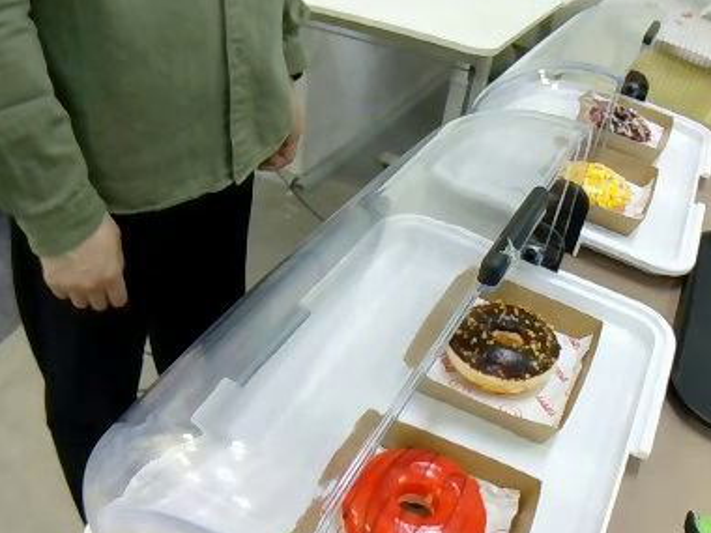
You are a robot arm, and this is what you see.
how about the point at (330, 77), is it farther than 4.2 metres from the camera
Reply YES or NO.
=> NO
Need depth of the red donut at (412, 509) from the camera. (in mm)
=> Somewhere near 409 millimetres.
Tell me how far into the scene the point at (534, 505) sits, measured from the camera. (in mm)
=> 416 millimetres or so.
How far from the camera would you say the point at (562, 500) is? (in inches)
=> About 17.5 inches from the camera.
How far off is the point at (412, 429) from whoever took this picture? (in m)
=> Around 0.456 metres.
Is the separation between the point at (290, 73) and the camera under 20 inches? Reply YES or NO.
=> NO
